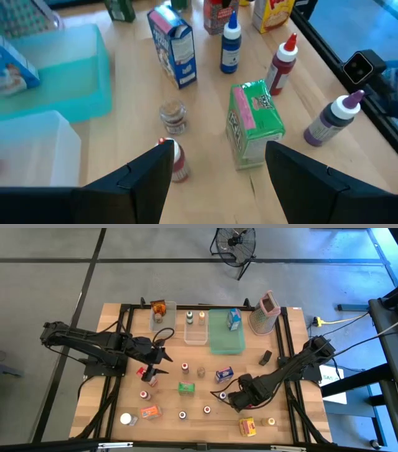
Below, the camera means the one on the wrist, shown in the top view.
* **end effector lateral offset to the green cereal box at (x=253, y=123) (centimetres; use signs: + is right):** 4.3
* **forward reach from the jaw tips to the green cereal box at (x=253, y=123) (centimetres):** 9.2
